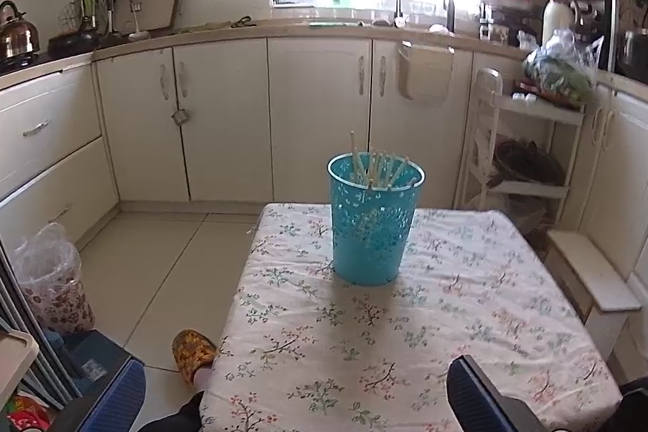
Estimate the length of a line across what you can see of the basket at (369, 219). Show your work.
Real span ≈ 10.7 cm
Edges: (331, 216), (410, 227)
Span in pixels = √((410 − 331)² + (227 − 216)²) = 80 px
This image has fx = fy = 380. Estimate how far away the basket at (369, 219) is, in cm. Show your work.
Distance = focal length × real span / span in pixels = 380 × 10.7 / 80 = 50.8 cm
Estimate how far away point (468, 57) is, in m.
1.103
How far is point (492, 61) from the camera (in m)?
1.091
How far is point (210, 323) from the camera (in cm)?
109.5
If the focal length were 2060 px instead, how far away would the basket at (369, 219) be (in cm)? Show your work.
Distance = focal length × real span / span in pixels = 2060 × 10.7 / 80 = 275.5 cm
